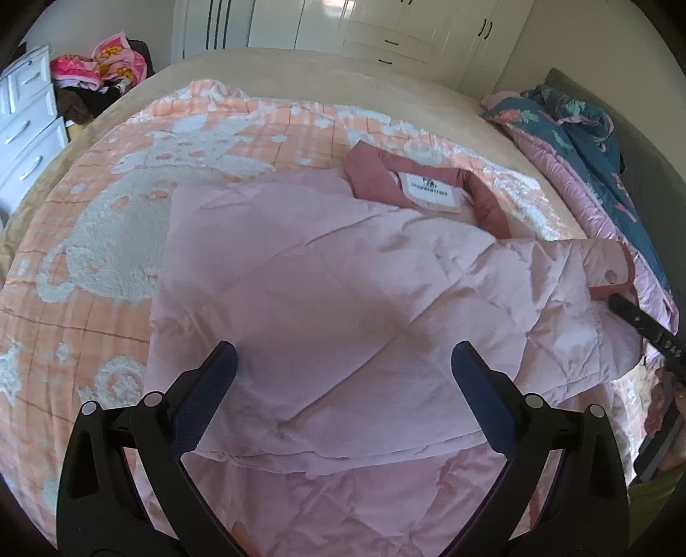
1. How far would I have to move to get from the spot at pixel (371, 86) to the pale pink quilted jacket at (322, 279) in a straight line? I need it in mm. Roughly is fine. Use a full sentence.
The distance of the spot at pixel (371, 86) from the pale pink quilted jacket at (322, 279) is about 842 millimetres.
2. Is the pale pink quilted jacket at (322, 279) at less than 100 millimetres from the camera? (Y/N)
N
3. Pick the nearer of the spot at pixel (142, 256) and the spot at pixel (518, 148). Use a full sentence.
Of the spot at pixel (142, 256) and the spot at pixel (518, 148), the shallower in depth is the spot at pixel (142, 256).
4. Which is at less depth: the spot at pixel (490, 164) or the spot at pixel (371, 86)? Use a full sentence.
Measured from the camera, the closer of the spot at pixel (490, 164) and the spot at pixel (371, 86) is the spot at pixel (490, 164).
